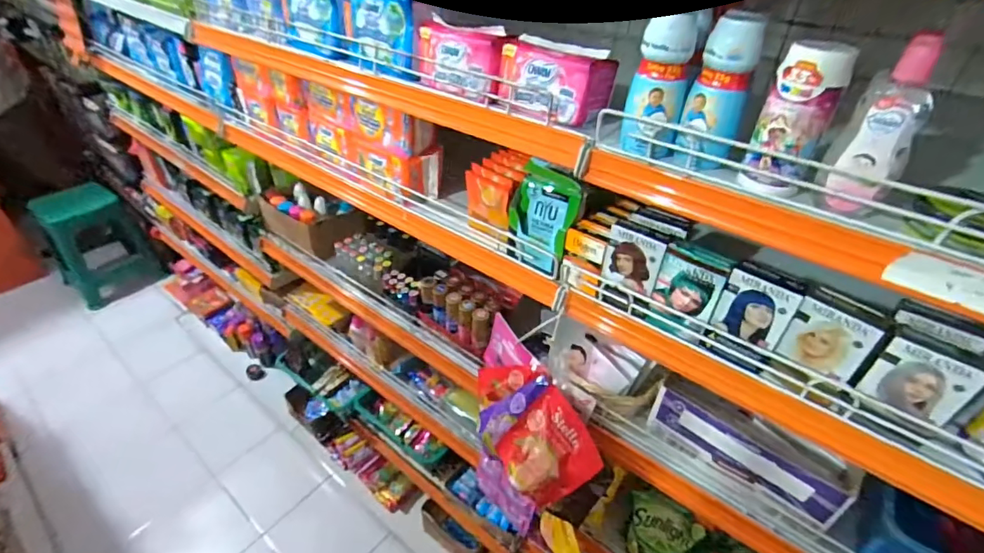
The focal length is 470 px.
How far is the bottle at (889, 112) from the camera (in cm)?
35.6
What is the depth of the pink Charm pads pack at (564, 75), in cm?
53.3
